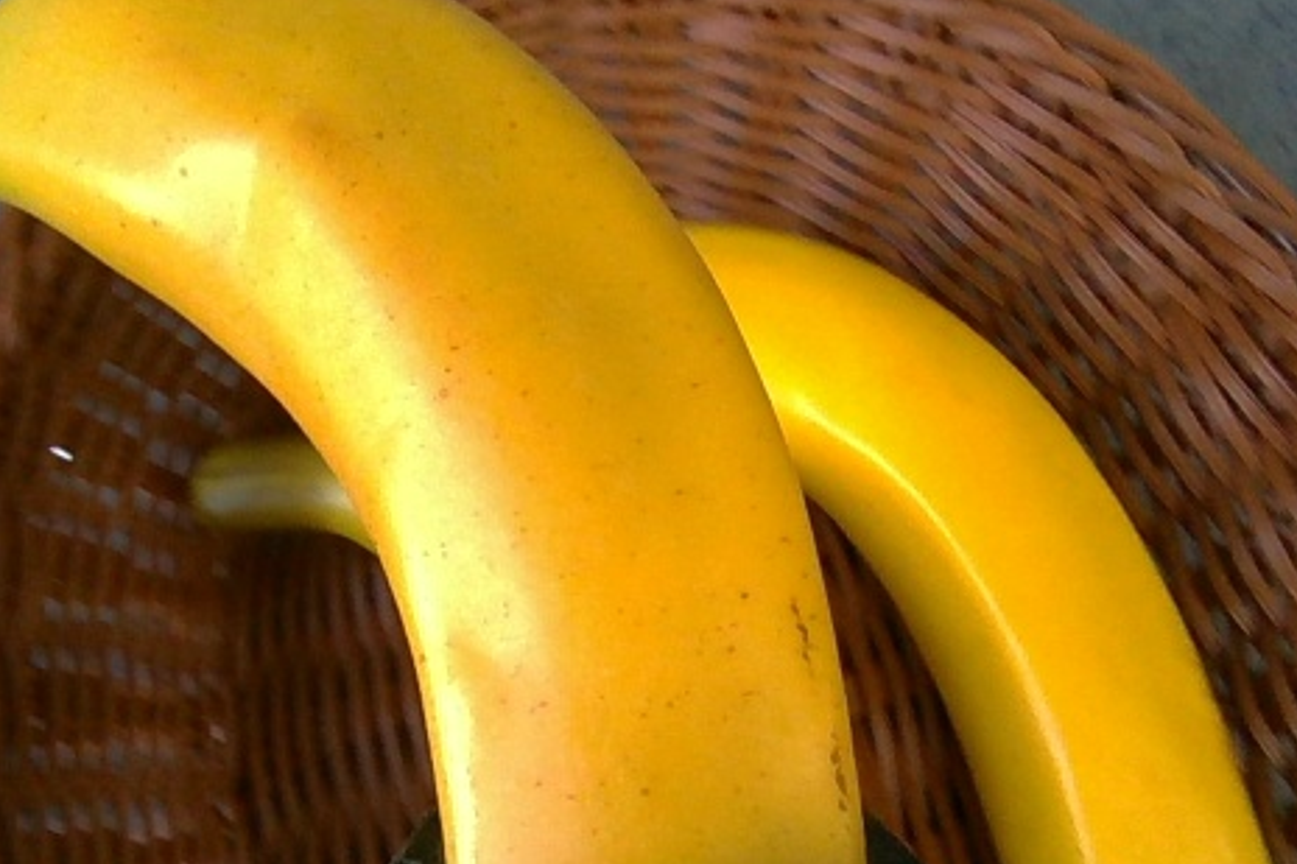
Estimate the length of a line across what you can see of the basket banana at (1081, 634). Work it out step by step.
Real span ≈ 3.8 cm
Edges: (945, 702), (1166, 593)
Span in the image = √((1166 − 945)² + (702 − 593)²) = 246 px
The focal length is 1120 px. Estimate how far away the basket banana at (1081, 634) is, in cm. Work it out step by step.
Depth = focal length × real span ÷ span in the image = 1120 × 3.8 ÷ 246 = 17.3 cm
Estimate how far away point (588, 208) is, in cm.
8.6
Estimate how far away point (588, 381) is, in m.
0.081
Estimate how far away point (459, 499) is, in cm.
8.2
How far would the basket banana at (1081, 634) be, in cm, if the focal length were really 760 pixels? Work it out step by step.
Depth = focal length × real span ÷ span in the image = 760 × 3.8 ÷ 246 = 11.7 cm
